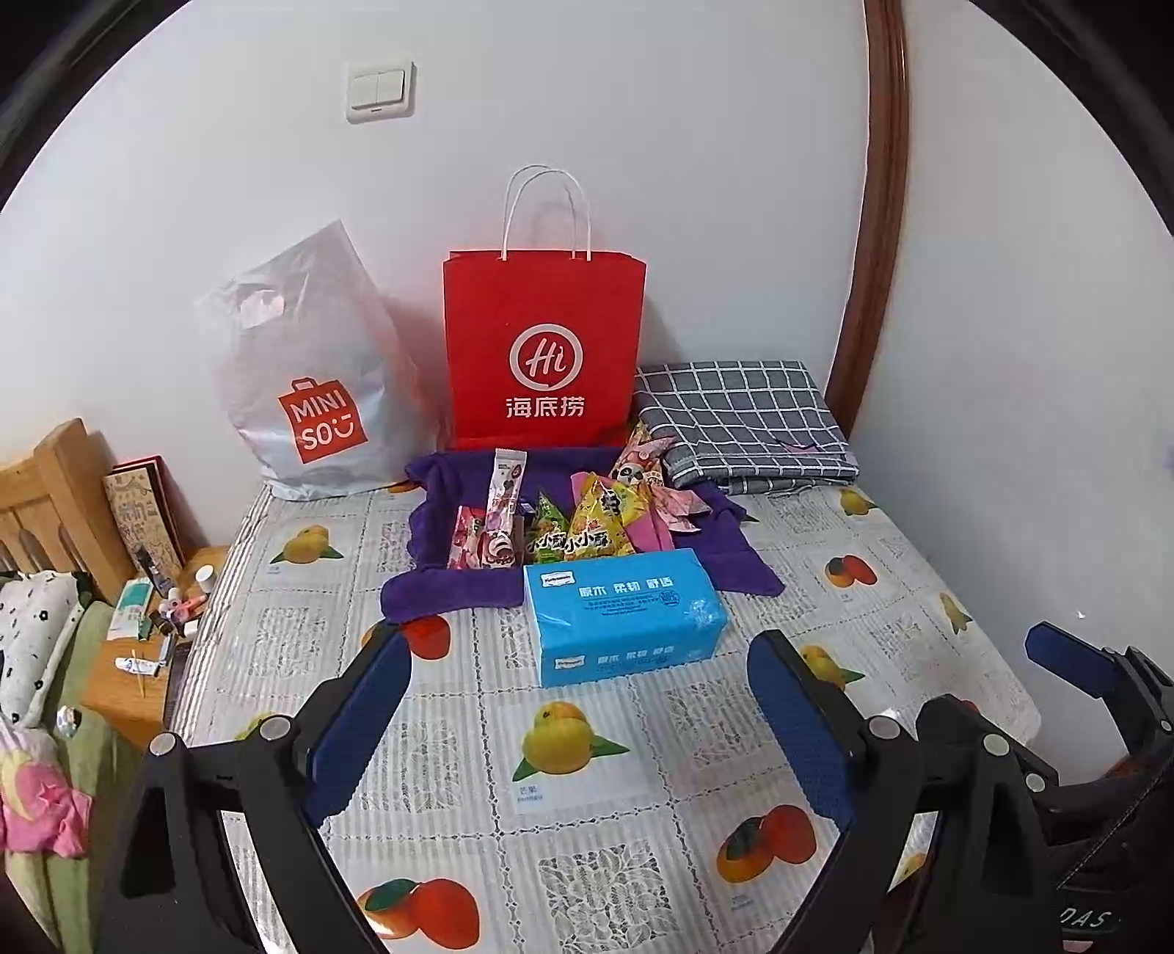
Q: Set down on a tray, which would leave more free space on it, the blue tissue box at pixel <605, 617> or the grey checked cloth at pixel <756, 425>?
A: the blue tissue box
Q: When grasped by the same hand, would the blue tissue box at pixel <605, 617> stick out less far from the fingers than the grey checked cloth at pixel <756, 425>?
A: yes
